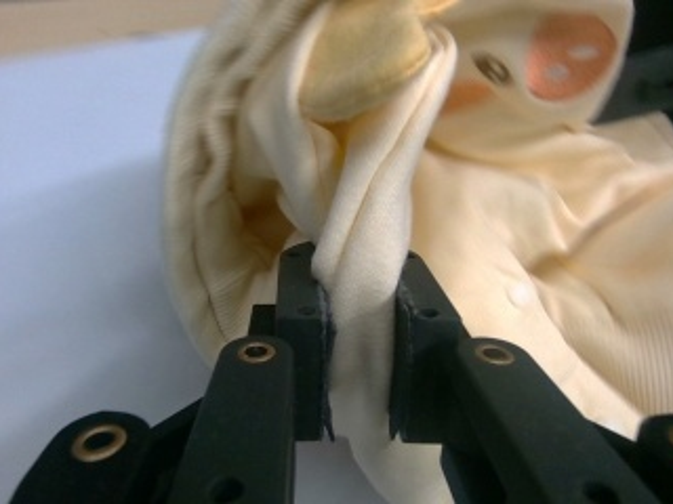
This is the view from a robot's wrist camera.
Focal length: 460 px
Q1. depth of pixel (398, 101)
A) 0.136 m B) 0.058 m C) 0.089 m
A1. C

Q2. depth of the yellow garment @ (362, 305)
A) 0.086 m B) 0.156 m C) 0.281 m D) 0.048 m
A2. A

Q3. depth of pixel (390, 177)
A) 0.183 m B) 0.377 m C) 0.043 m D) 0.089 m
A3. D

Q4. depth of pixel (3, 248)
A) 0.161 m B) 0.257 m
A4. A

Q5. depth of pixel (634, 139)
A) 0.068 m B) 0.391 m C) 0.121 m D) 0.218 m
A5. D

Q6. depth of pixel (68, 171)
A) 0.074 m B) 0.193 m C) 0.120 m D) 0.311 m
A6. B

